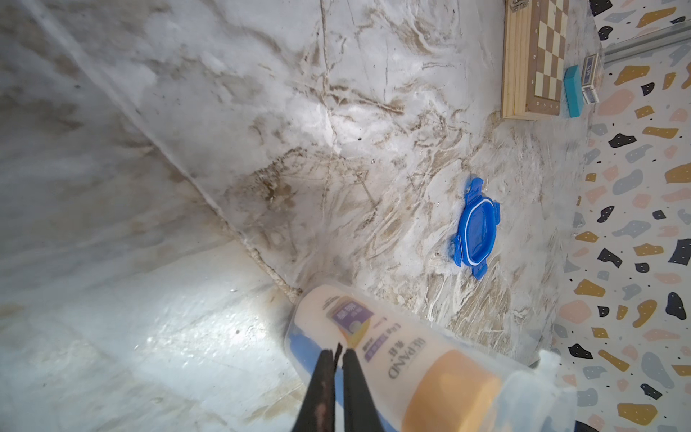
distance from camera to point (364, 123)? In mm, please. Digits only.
193
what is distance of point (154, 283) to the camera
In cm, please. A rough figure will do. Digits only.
13
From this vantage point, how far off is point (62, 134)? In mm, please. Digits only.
102
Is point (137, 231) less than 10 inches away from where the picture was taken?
yes
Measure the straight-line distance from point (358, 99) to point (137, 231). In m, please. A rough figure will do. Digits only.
0.16
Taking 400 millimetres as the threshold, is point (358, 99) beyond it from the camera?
no
